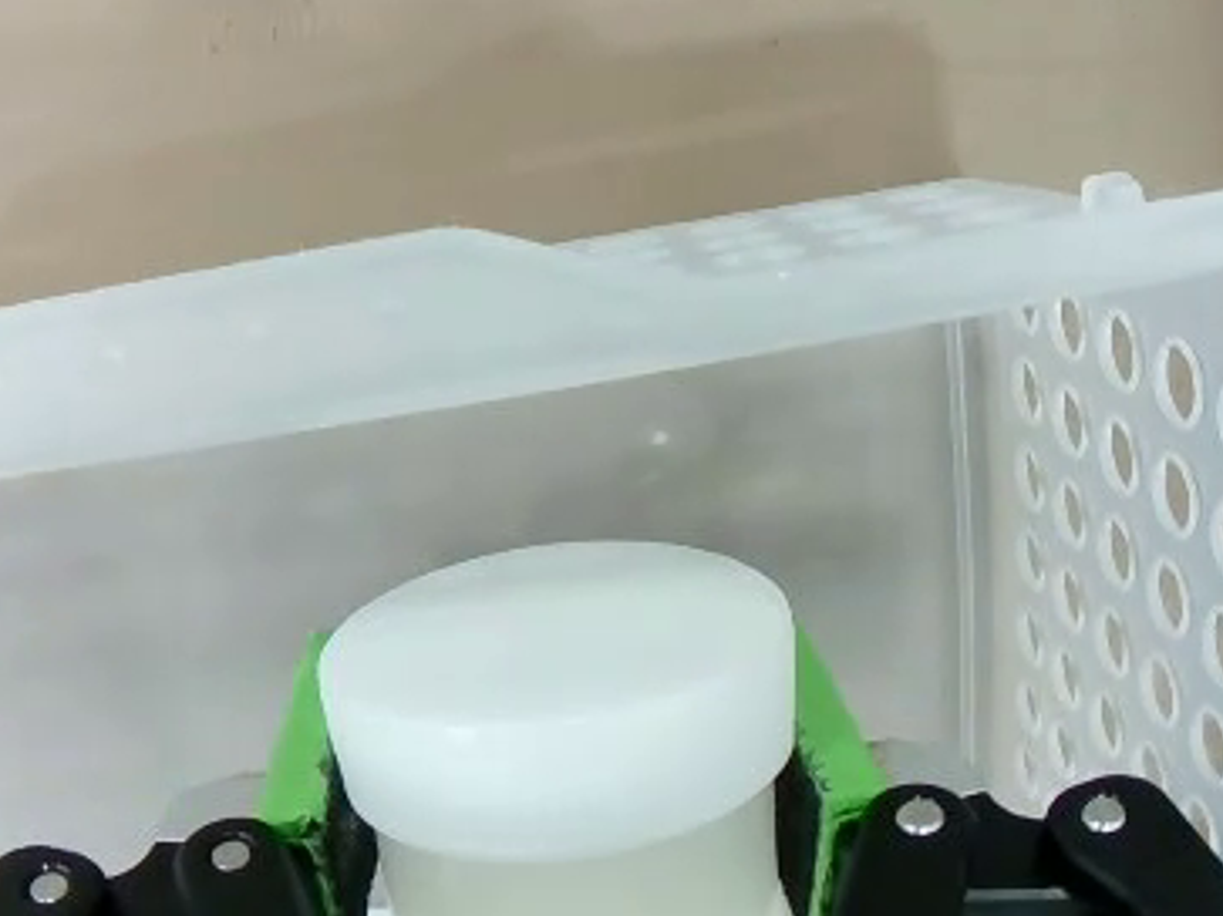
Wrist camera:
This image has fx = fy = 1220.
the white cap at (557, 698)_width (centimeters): 5
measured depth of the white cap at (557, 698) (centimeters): 12
